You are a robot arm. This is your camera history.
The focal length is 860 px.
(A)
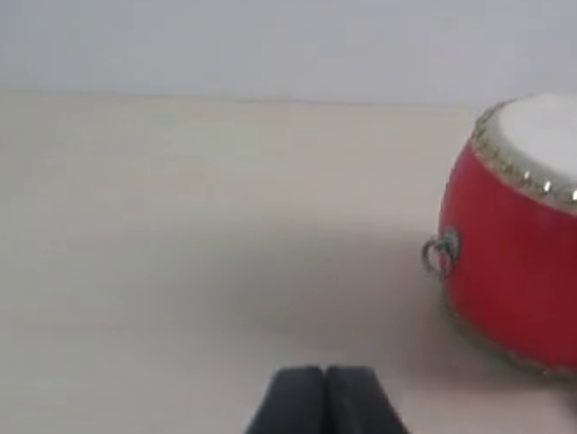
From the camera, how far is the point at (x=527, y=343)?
It's about 16.4 inches away.

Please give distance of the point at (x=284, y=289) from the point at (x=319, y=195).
~4.3 inches

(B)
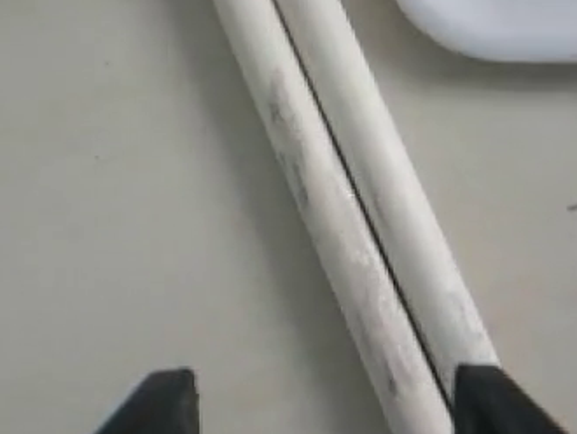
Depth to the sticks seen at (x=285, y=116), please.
About 8.0 inches from the camera.

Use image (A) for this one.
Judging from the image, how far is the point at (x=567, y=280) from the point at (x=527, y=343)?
About 1.7 inches.

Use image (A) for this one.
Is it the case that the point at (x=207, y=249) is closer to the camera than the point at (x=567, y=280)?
No

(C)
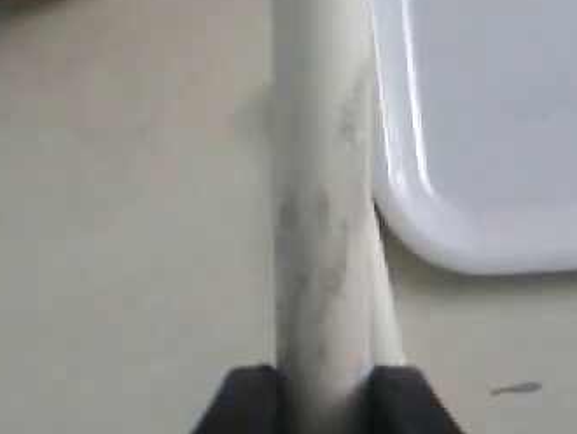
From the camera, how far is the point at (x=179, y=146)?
Depth: 9.7 inches.

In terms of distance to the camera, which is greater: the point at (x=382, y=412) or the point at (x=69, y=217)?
The point at (x=69, y=217) is deeper.

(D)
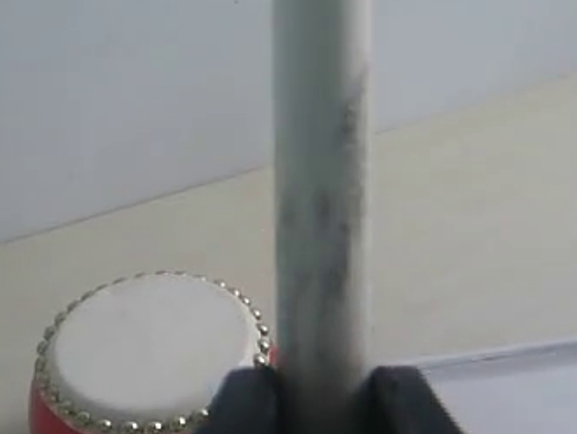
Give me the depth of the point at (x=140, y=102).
It's 27.2 inches away.

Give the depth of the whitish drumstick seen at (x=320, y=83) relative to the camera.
Its depth is about 4.0 inches.

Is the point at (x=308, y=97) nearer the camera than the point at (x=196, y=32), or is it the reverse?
the point at (x=308, y=97)

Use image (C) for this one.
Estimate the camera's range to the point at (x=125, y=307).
9.4 inches.

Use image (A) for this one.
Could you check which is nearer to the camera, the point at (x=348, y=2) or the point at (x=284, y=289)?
The point at (x=284, y=289) sits closer.

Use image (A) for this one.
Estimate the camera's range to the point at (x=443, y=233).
Around 17.4 inches.

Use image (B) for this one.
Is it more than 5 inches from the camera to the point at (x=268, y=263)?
Yes

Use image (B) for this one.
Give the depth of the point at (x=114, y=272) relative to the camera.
Looks like 8.0 inches.

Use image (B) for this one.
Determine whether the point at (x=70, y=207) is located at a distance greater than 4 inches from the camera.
Yes

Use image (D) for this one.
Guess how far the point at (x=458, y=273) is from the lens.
26.1 inches, roughly.

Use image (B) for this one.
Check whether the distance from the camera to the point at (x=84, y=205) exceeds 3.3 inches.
Yes

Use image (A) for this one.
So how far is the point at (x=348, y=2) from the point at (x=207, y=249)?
I'd say 9.8 inches.

